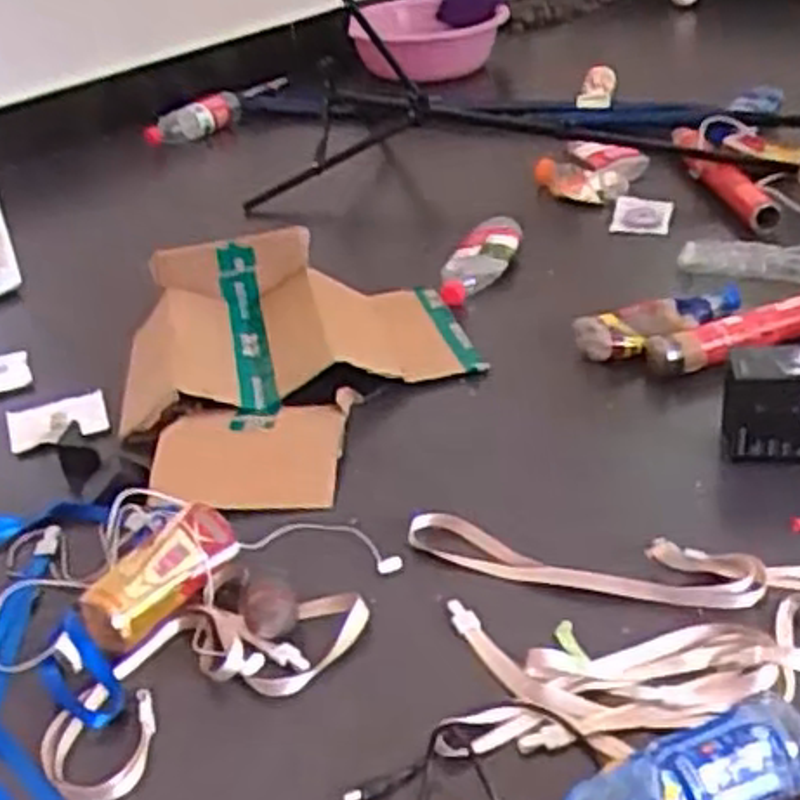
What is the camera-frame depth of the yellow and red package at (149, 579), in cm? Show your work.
Opposite edges: (89, 634), (225, 519)
True size across the line of sight ≈ 16.0 cm
Apparent size = √((225 − 89)² + (634 − 519)²) = 178 px
Focal length ≈ 1040 px
Distance from the camera = focal length × true size / apparent size = 1040 × 16.0 / 178 = 93.5 cm
